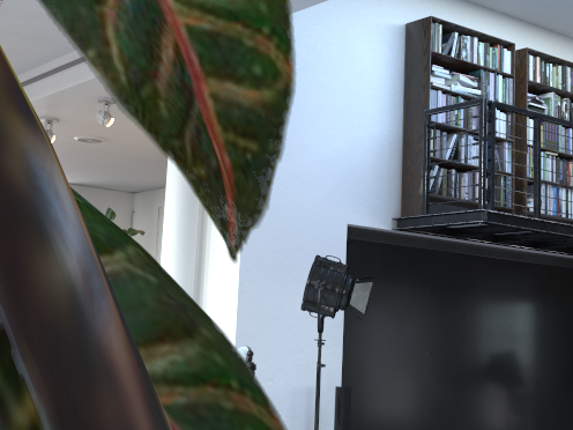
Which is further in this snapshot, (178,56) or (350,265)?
(350,265)

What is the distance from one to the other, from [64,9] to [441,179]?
7352mm

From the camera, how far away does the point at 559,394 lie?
9.38 metres

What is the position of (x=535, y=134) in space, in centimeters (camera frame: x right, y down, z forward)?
(193, -62, 785)

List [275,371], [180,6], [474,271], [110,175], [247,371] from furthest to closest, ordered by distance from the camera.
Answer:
1. [110,175]
2. [474,271]
3. [275,371]
4. [180,6]
5. [247,371]

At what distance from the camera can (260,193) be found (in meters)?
0.91

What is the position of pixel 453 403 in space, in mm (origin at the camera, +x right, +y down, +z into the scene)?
(1382, 1557, 8531)

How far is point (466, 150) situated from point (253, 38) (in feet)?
25.0

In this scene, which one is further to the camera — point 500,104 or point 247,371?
point 500,104

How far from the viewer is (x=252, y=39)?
861 mm

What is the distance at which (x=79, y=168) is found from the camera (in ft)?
41.3

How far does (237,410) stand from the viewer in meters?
0.57

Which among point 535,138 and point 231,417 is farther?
point 535,138

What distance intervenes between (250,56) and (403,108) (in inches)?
296

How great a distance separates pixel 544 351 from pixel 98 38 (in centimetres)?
884

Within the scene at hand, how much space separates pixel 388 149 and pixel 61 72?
285cm

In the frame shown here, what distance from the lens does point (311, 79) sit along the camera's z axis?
7.70 m

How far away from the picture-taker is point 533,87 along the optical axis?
355 inches

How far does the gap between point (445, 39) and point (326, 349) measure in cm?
273

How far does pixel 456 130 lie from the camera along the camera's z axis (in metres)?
8.29

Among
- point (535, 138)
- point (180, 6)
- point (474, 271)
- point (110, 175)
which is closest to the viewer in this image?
point (180, 6)

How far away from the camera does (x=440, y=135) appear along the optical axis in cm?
817

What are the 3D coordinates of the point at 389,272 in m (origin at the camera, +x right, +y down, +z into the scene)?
(0.83, 0.45, 8.20)
